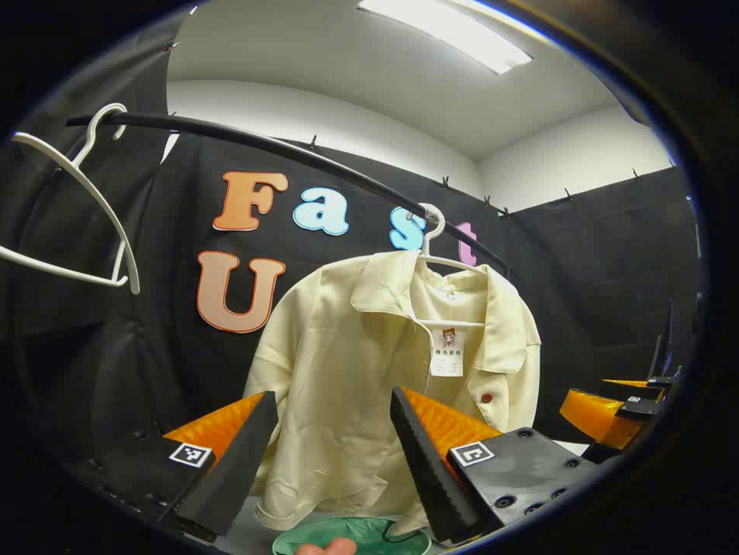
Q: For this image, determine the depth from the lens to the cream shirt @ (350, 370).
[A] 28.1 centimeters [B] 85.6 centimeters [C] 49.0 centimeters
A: A
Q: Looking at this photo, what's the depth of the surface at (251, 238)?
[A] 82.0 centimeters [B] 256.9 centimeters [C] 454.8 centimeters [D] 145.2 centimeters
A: A
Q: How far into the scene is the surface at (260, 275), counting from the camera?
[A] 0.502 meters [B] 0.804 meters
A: B
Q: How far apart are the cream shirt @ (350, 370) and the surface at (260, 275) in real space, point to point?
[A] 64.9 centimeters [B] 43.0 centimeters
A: A
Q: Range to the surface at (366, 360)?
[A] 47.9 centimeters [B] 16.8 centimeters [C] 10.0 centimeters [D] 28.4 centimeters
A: D
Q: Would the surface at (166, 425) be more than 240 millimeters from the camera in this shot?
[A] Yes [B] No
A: A
